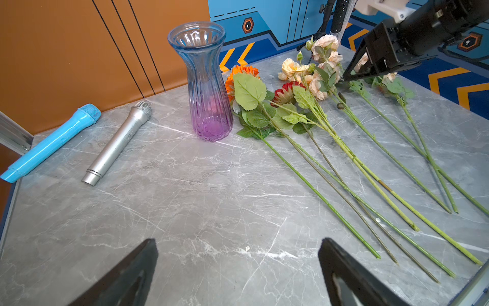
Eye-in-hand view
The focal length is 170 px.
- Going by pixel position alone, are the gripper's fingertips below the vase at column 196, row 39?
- yes
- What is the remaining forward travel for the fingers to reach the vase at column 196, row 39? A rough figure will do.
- 31cm
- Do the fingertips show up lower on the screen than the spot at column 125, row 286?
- no
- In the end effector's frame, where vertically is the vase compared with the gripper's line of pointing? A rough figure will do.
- 12cm up
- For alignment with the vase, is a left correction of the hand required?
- yes
